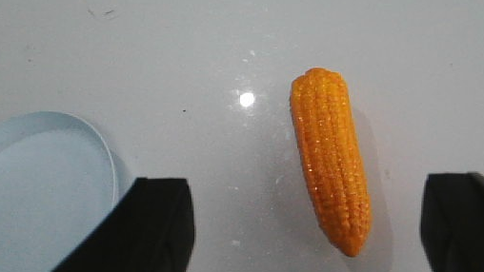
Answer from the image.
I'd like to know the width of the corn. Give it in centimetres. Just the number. 4.1
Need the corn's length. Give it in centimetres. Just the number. 13.6
